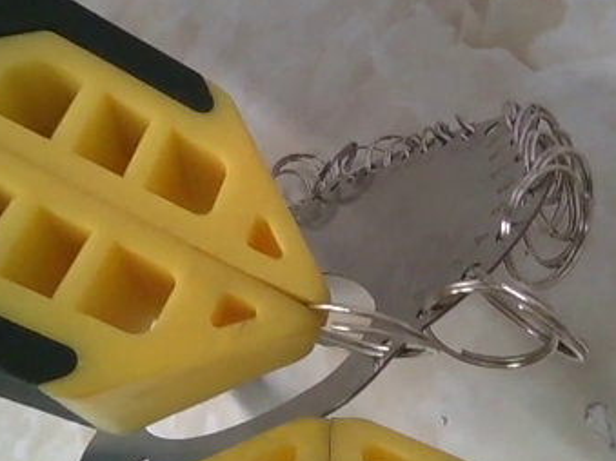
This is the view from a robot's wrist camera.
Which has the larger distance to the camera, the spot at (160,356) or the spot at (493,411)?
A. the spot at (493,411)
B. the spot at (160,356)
A
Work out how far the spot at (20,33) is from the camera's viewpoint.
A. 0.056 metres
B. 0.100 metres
B
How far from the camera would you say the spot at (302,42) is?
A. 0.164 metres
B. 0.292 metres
B
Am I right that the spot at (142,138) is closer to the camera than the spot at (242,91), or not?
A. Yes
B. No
A
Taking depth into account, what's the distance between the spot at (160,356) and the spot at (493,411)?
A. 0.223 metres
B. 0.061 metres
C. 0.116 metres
C
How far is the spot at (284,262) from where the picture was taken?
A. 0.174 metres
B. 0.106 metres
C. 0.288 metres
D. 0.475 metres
B
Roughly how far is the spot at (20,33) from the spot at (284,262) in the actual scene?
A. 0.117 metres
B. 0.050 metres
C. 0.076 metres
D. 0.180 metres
B
